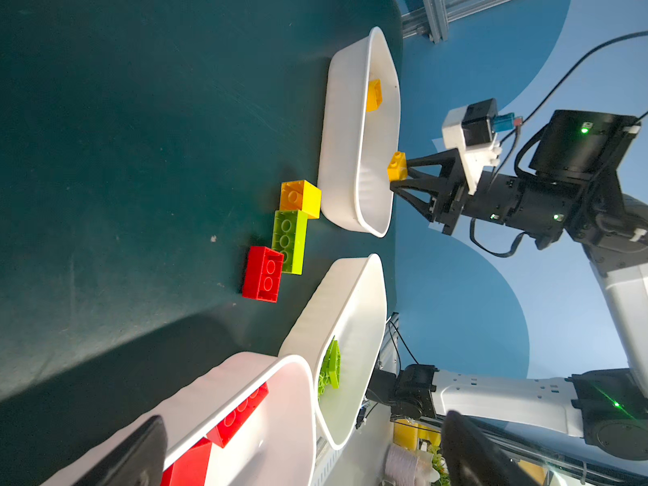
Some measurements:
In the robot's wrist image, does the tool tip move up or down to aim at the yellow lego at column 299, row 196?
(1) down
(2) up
2
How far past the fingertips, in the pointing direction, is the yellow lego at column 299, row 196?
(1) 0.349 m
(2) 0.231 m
2
